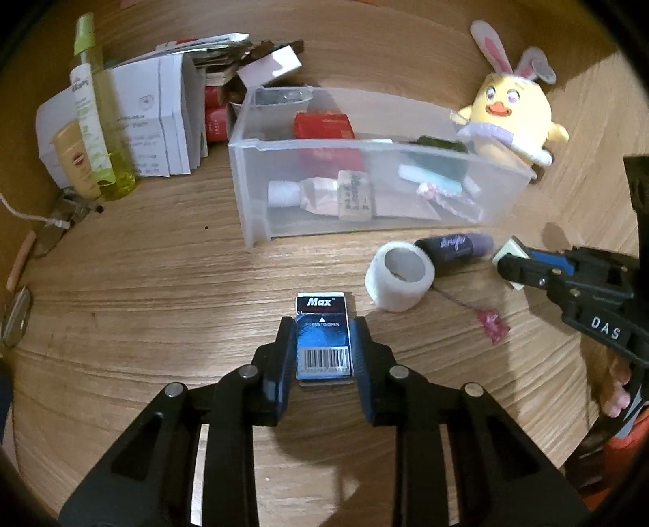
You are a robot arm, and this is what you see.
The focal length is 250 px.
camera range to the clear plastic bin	0.160 metres.
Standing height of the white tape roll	0.025 metres.
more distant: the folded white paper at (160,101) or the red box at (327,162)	The folded white paper.
